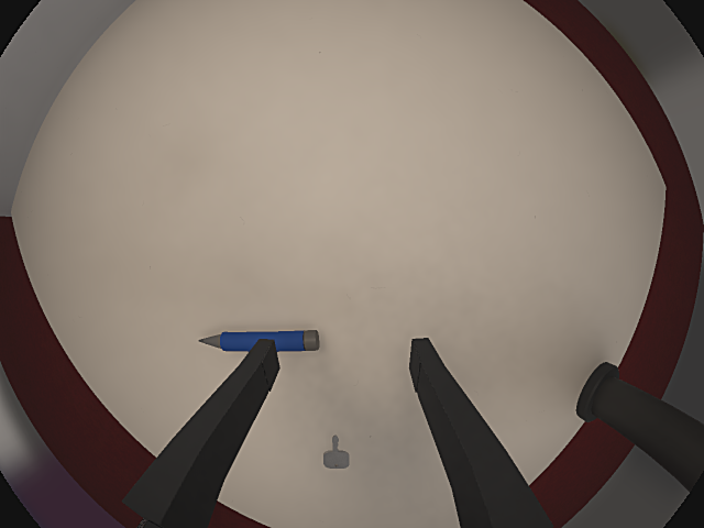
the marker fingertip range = 7 centimetres
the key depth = 20 centimetres
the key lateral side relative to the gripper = left
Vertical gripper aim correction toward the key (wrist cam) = down
